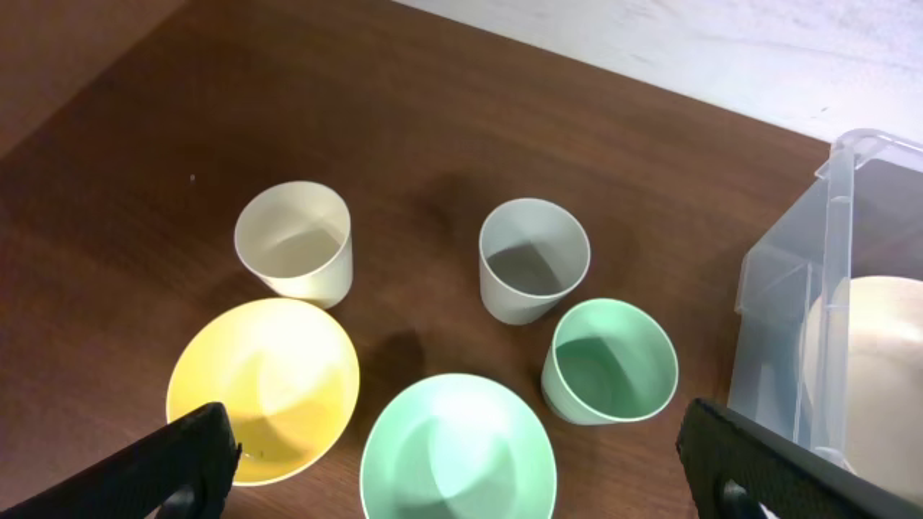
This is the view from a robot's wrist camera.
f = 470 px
(1) In gripper-forward terms, how far away is the yellow bowl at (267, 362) from the tips?
Solution: 21.2 centimetres from the fingertips.
(2) Compute the lateral displacement of the yellow bowl from the center of the fingertips.
Solution: 14.7 centimetres to the left.
(3) teleop check: sideways distance from claw to the container at (847, 235)?
Solution: Probably 21.7 centimetres to the right.
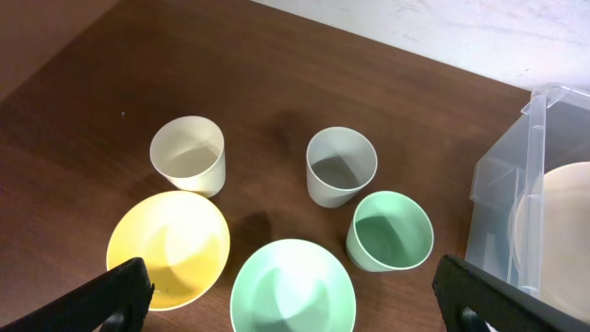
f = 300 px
(4) In gripper-forward terms, how far away is the yellow bowl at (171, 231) from the tips?
Solution: 21.1 centimetres from the fingertips.
(5) Compute the lateral displacement of the yellow bowl from the center of the fingertips.
Solution: 14.6 centimetres to the left.
(6) teleop check: sideways distance from claw to the container at (562, 134)?
Solution: Probably 30.7 centimetres to the right.
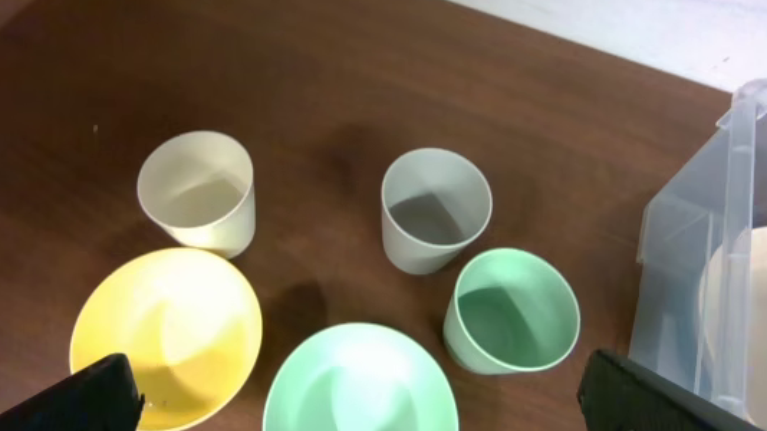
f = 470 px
(7) In gripper-forward terms, how far away is the yellow bowl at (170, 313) from the tips?
Solution: 21.1 centimetres from the fingertips.
(8) Compute the lateral displacement of the yellow bowl from the center of the fingertips.
Solution: 14.6 centimetres to the left.
(9) teleop check: sideways distance from claw to the container at (747, 184)?
Solution: Probably 21.9 centimetres to the right.
